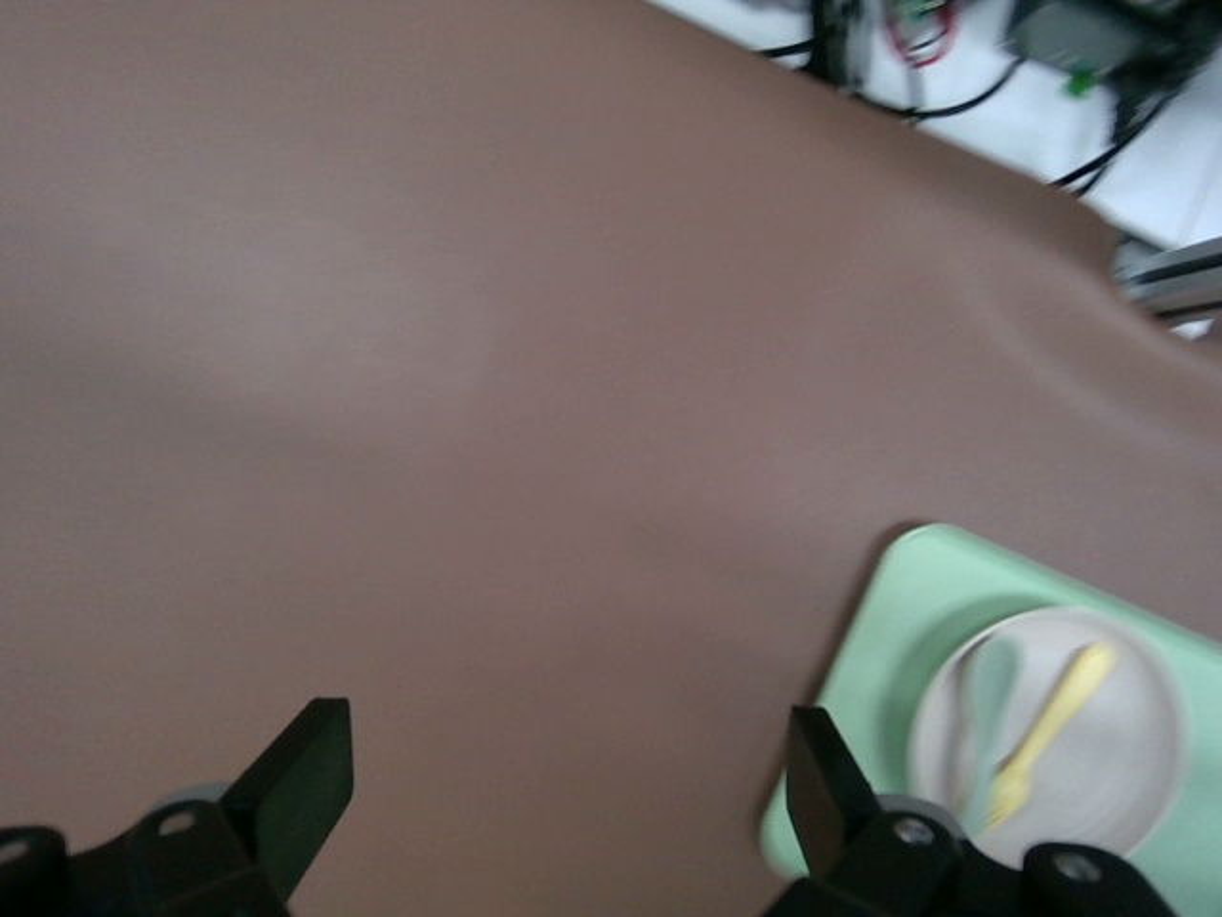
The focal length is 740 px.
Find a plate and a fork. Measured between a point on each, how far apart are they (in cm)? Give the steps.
Plate: pixel (1110, 774), depth ≈ 51.2 cm
Fork: pixel (1093, 660), depth ≈ 50.2 cm
Difference in the image plane ≈ 8.5 cm
Depth difference = 51.2 - 50.2 = 1.0 cm
Distance = √(difference in the image plane² + depth difference²) = √(8.5² + 1.0²) = 8.6 cm
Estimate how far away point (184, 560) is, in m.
0.483
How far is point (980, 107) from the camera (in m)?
0.498
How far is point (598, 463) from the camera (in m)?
0.496
